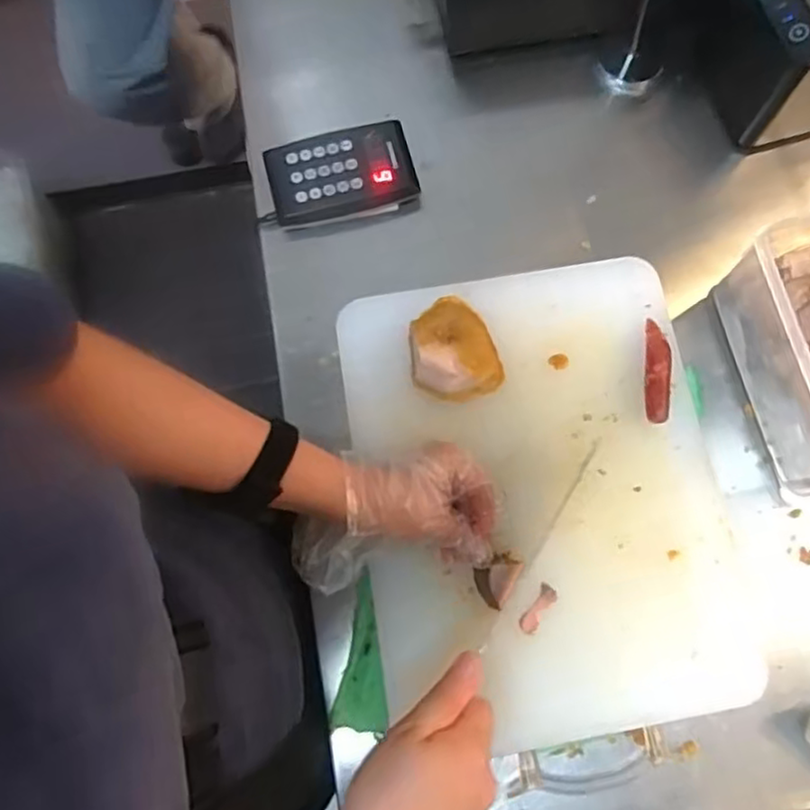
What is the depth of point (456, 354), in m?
0.521
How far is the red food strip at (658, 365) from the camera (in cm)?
53.6
